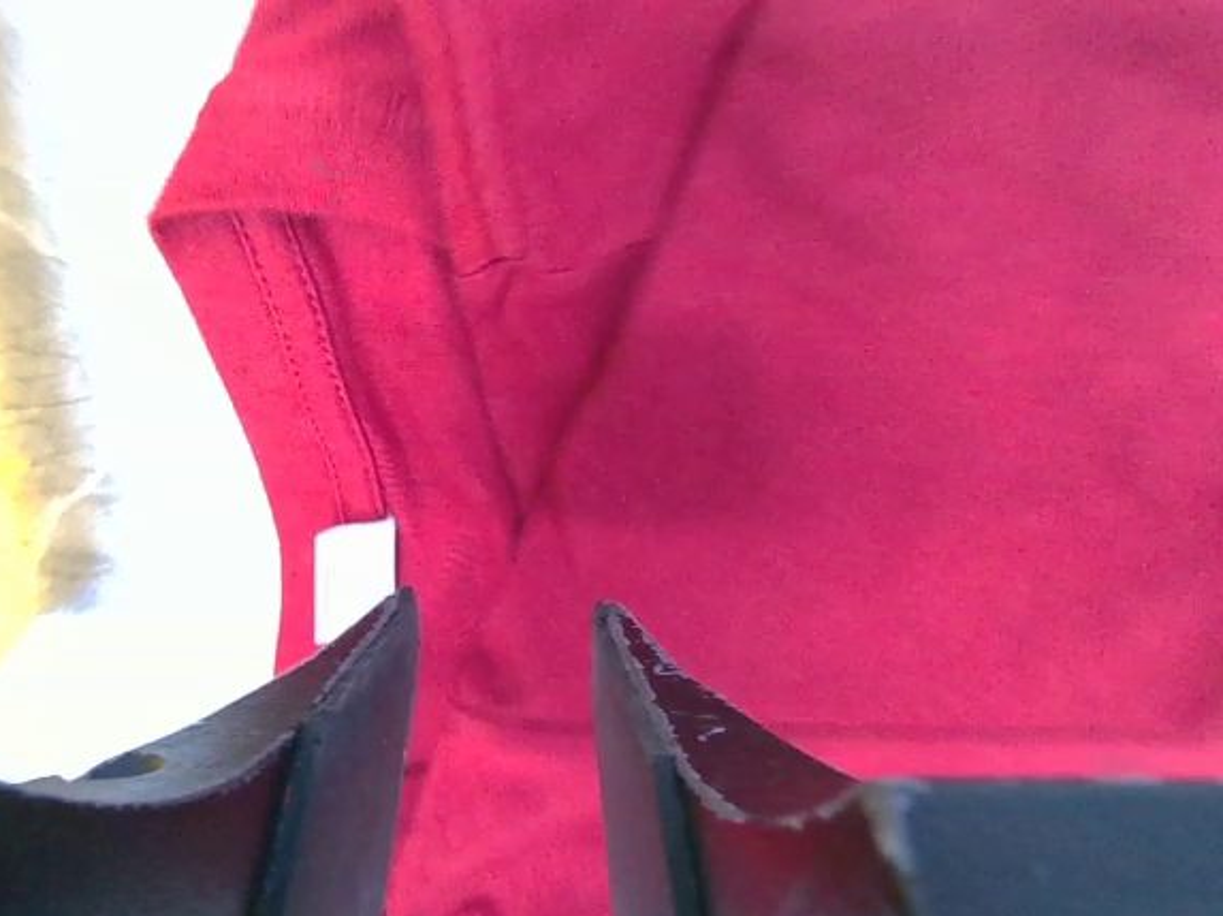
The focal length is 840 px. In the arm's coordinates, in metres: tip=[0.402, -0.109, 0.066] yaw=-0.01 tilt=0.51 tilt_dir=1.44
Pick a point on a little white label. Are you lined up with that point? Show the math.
Little white label: pixel (353, 554)
Going straight down, the gripper lands at: (500, 521)
Error right in the picture ≈ -0.034 m
Error up in the picture ≈ -0.008 m
Picture right, in the arm's axes = (cos(yaw), sin(yaw)) = (cos(-0.01), sin(-0.01)) = (1.000, -0.010)
Picture up, in the arm's axes = (-sin(yaw), cos(yaw)) = (0.010, 1.000)
Move = error right × picture right + error up × picture up = -0.034 × (1.000, -0.010) + (-0.008) × (0.010, 1.000) = (-0.034, -0.008) m
Goal = tip + move = (0.402, -0.109) + (-0.034, -0.008) = (0.368, -0.117) m
Length of the move = √((-0.034)² + (-0.008)²) = 0.035 m
Lined up (within 0.02 m)? 0.035 ≥ 0.02, so no
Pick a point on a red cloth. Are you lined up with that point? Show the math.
Red cloth: pixel (784, 325)
Going straight down, the gripper lands at: (500, 521)
Error right in the picture ≈ 0.061 m
Error up in the picture ≈ 0.046 m
Picture right, in the arm's axes = (cos(yaw), sin(yaw)) = (cos(-0.01), sin(-0.01)) = (1.000, -0.010)
Picture up, in the arm's axes = (-sin(yaw), cos(yaw)) = (0.010, 1.000)
Move = error right × picture right + error up × picture up = 0.061 × (1.000, -0.010) + 0.046 × (0.010, 1.000) = (0.061, 0.045) m
Goal = tip + move = (0.402, -0.109) + (0.061, 0.045) = (0.463, -0.064) m
Length of the move = √(0.061² + 0.045²) = 0.076 m
Lined up (within 0.02 m)? 0.076 ≥ 0.02, so no
